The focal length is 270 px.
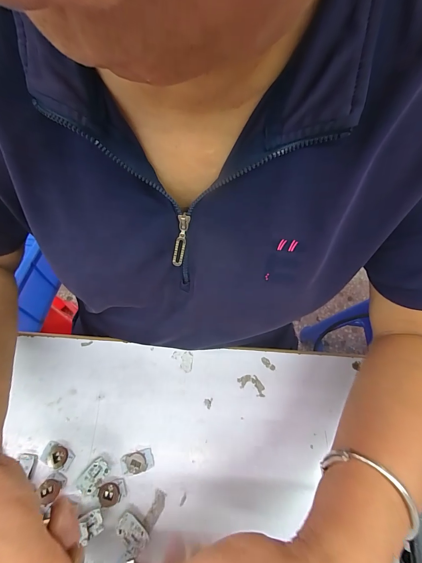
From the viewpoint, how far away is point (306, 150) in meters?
0.163

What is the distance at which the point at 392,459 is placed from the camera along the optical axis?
0.173m

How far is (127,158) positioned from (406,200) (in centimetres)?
17.8

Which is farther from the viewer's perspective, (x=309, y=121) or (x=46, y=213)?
(x=46, y=213)

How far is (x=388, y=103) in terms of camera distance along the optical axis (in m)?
0.141

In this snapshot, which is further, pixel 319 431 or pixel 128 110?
pixel 319 431

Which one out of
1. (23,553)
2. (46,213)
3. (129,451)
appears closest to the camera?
(23,553)

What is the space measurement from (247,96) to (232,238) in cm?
8.7

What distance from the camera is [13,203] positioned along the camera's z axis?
225 millimetres

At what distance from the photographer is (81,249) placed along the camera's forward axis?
21.1 cm

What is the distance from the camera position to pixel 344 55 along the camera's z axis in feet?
0.438

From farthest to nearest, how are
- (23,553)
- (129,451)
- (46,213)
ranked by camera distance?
(129,451)
(46,213)
(23,553)

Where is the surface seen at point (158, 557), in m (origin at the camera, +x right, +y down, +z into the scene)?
(-0.045, 0.236, 0.229)

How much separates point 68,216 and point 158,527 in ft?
0.918

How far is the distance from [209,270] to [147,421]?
7.01 inches

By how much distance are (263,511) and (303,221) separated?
0.853 ft

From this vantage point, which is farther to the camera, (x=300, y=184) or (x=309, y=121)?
(x=300, y=184)

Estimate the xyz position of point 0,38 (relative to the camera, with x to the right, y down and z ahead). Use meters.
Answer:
(-0.116, -0.134, 0.148)

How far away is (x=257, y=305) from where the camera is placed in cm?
22.6

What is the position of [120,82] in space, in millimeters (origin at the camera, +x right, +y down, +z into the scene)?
(-53, -116, 156)

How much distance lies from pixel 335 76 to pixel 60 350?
0.348m

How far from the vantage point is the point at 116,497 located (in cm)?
24.7

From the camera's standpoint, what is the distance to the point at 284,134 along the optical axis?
0.156 m
